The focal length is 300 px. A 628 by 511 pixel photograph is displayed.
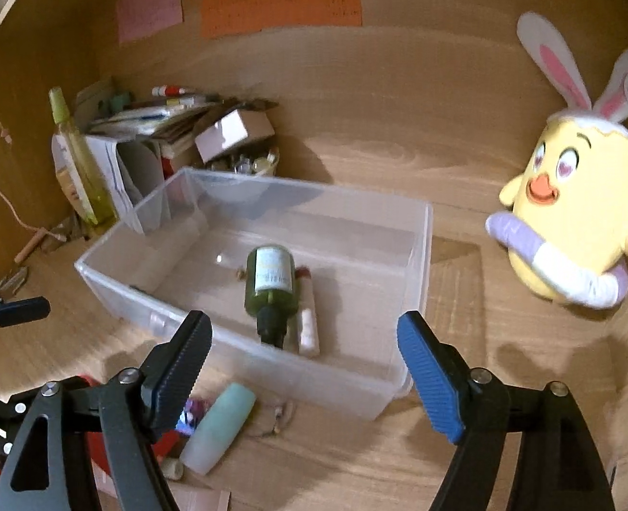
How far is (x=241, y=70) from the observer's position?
31.2cm

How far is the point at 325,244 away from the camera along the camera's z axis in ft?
0.961

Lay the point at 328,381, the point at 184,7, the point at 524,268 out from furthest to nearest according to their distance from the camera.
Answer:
the point at 184,7, the point at 524,268, the point at 328,381

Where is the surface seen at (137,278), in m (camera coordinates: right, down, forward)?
(-0.169, 0.024, 0.248)

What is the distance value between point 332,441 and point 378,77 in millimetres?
337

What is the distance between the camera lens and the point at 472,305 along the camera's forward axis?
9.36 inches

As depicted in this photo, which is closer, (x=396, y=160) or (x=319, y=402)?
(x=319, y=402)

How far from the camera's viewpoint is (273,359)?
0.456 feet

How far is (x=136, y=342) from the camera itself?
22.2cm

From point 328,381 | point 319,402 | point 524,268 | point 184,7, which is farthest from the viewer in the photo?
point 184,7

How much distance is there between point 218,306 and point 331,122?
0.799ft

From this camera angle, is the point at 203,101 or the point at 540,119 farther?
the point at 203,101

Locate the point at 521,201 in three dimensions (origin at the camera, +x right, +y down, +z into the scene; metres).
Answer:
(0.193, -0.047, 0.222)

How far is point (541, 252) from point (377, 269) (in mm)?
152

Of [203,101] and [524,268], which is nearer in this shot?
[524,268]

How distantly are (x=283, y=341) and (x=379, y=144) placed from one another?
0.818ft

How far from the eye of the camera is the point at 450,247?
0.294 meters

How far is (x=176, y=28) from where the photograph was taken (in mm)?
284

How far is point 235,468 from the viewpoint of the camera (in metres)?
0.152

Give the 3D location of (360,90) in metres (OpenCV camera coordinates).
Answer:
(0.053, -0.183, 0.291)

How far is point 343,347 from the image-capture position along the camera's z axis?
221 millimetres

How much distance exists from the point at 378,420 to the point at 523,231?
178mm

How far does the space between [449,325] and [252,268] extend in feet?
0.556
